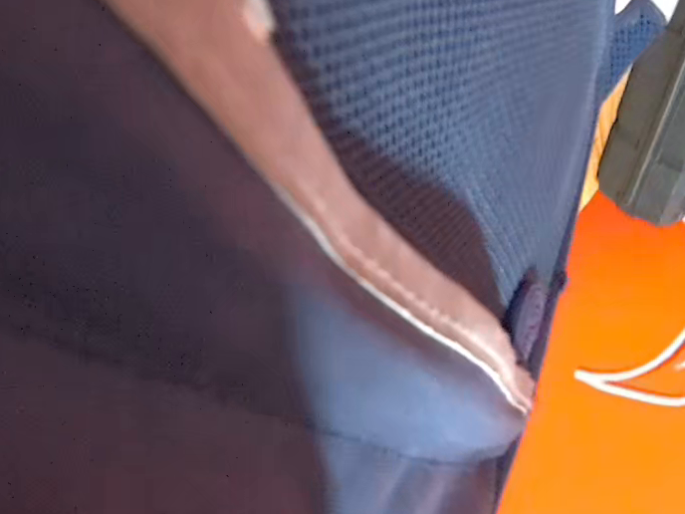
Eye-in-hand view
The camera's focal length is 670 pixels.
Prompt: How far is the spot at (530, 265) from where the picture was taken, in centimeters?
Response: 16.4 centimeters.

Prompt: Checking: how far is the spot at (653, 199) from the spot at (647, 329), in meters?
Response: 0.153 meters.

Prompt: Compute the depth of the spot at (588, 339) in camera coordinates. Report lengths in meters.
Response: 0.650 meters.

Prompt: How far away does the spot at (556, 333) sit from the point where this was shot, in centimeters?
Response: 66.1 centimeters.

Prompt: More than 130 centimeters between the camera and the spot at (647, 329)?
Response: Nope.

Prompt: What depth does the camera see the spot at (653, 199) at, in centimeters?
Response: 52.7 centimeters.

